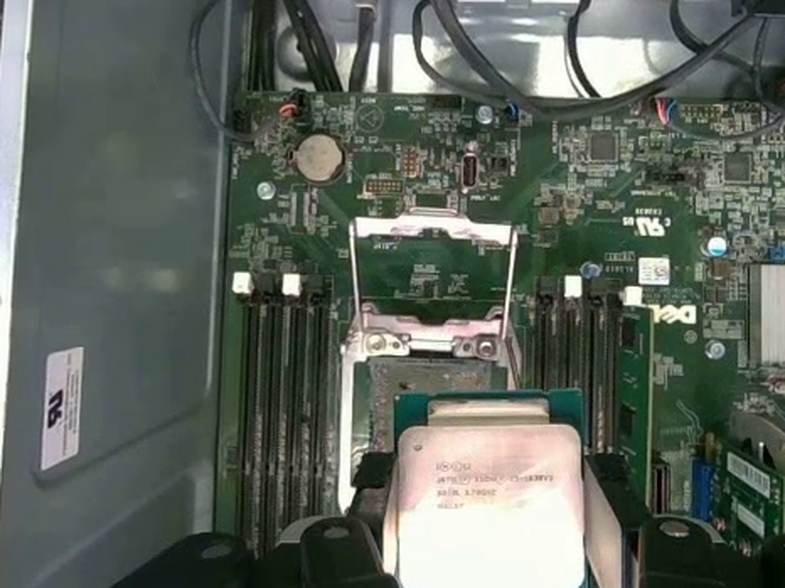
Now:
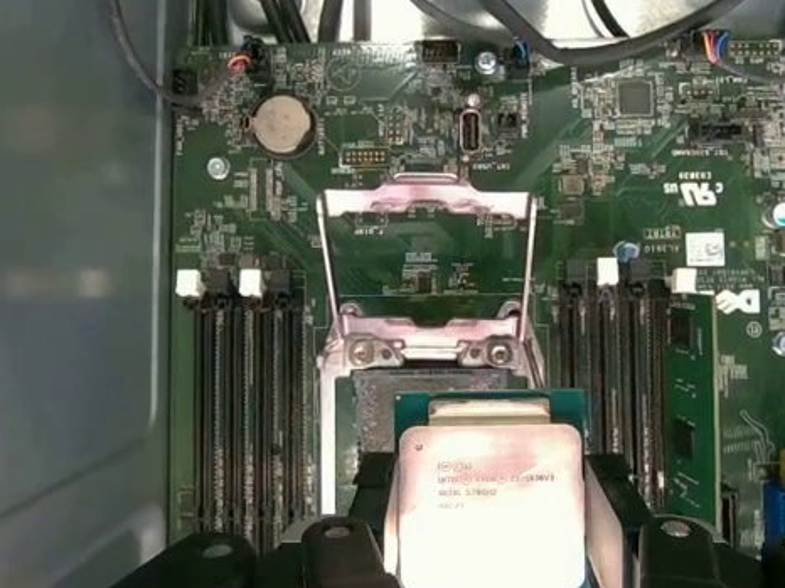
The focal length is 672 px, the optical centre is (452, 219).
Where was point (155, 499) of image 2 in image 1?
[207, 453]
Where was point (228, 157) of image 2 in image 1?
[274, 182]
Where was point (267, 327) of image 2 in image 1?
[301, 320]
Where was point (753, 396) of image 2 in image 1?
[687, 390]
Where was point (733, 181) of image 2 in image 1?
[679, 217]
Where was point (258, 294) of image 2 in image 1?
[297, 293]
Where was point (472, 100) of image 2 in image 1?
[472, 145]
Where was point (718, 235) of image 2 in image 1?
[665, 259]
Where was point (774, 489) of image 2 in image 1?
[699, 464]
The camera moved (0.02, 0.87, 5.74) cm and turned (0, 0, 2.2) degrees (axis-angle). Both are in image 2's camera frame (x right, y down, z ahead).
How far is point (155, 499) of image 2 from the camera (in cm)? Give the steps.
In image 1: (207, 453)
Lens distortion: small
With the camera's turn undone = (207, 453) rotated by (0, 0, -2.2) degrees = (216, 462)
Disparity in x = 216 − 155 = 61 px
Pixels from centre = 216 − 452 = -236 px
Depth = (focal length × move right − pixels from centre × move ahead) / disparity = (672 × 0.02 − (-236) × 5.74) / 61 = (13.44 − (-1354.64)) / 61 = 1368.08 / 61 = 22.4 cm
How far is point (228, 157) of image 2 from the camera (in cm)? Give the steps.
In image 1: (274, 182)
Lens distortion: small
With the camera's turn undone = (274, 182) rotated by (0, 0, -2.2) degrees = (273, 189)
Disparity in x = 273 − 228 = 45 px
Pixels from centre = 273 − 452 = -179 px
Depth = (focal length × move right − pixels from centre × move ahead) / disparity = (672 × 0.02 − (-179) × 5.74) / 45 = (13.44 − (-1027.46)) / 45 = 1040.9 / 45 = 23.1 cm
